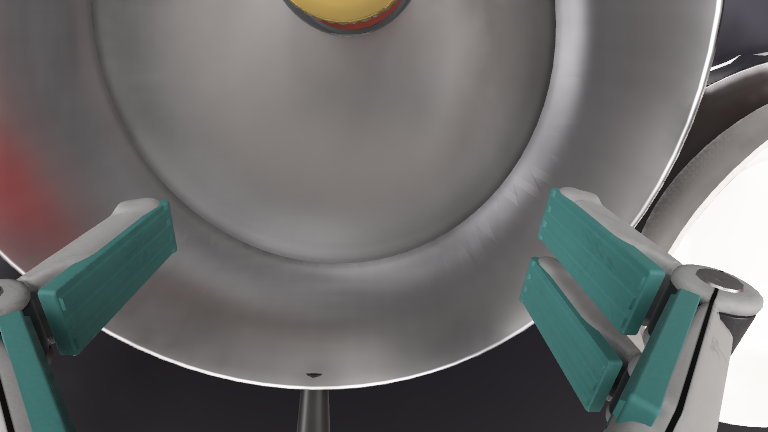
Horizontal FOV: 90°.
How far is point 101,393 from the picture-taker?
14.01 inches

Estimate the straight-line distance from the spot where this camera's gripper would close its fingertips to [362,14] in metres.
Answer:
0.083

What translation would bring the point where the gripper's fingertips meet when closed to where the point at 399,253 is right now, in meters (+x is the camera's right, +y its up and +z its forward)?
(0.020, -0.022, 0.165)

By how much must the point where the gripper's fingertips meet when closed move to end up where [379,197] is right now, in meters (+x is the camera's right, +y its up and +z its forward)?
(0.005, 0.020, 0.144)

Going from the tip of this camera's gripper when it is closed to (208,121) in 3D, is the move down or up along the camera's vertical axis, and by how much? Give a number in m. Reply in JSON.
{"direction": "up", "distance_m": 0.067}

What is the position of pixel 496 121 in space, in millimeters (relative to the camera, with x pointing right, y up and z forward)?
(74, 62, 254)

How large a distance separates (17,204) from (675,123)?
0.939 feet

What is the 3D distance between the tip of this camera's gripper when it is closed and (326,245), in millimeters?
164

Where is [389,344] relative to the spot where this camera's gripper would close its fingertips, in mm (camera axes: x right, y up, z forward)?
(12, -68, 96)

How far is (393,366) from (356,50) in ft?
0.603

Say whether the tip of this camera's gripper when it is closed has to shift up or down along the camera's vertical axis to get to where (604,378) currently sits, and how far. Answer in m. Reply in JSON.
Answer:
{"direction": "down", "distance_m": 0.033}

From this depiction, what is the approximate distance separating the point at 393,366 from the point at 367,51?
0.183 meters

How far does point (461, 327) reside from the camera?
8.51 inches

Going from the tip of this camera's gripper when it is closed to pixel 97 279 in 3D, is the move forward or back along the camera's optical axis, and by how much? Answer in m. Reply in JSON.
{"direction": "back", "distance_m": 0.039}

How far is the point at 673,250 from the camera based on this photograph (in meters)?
0.197

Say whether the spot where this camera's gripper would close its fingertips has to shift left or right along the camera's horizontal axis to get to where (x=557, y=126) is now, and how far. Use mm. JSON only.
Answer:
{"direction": "right", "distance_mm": 113}

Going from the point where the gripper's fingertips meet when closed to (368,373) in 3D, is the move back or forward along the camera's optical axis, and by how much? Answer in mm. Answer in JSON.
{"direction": "forward", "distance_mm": 81}

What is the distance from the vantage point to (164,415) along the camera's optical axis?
371 mm

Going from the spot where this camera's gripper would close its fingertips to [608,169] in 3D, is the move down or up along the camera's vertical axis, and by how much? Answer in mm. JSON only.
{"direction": "up", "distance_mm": 29}

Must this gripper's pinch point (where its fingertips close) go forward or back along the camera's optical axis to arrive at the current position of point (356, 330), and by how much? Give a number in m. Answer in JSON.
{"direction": "forward", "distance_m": 0.109}
